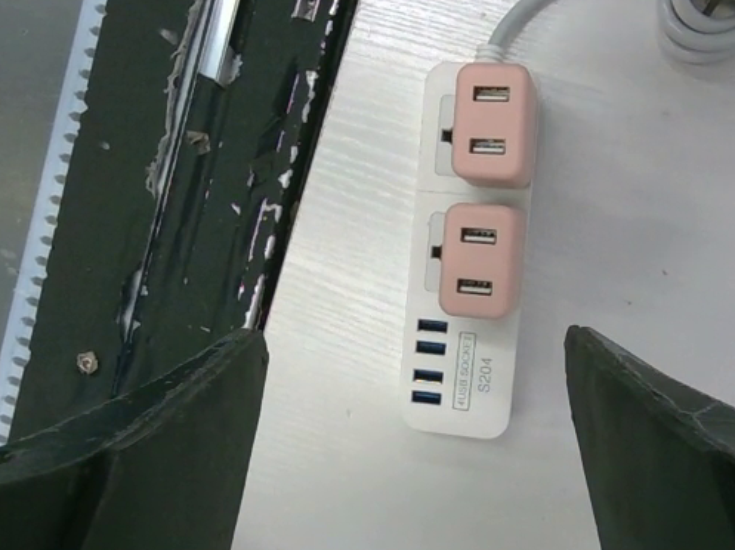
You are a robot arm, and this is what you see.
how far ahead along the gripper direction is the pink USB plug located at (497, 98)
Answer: 10.3 cm
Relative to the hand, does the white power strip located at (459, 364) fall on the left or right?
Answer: Right
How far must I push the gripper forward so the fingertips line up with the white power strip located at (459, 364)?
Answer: 5.9 cm
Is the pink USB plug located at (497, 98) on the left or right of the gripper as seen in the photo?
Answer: Right
